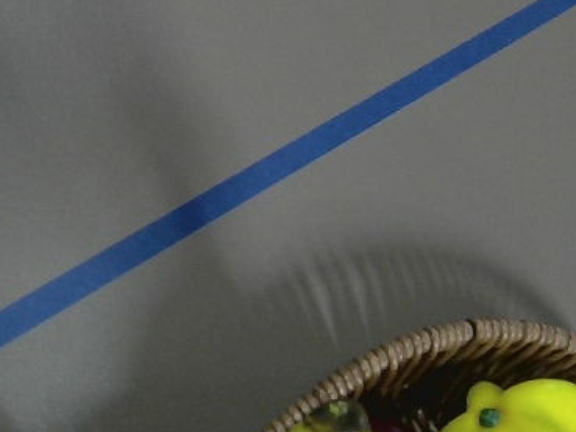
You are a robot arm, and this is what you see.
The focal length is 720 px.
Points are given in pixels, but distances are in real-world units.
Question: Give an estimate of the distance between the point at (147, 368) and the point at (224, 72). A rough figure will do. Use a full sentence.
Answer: The distance from the point at (147, 368) to the point at (224, 72) is 4 inches.

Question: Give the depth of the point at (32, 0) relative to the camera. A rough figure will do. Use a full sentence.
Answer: The point at (32, 0) lies at roughly 9 inches from the camera.

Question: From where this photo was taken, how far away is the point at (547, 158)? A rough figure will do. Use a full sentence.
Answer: Along the camera's viewing axis, the point at (547, 158) is 12 inches out.

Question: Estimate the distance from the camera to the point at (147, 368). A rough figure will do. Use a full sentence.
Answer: The camera depth at the point at (147, 368) is 9 inches.

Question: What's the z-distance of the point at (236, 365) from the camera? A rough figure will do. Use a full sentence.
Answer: In this image, the depth of the point at (236, 365) is roughly 10 inches.

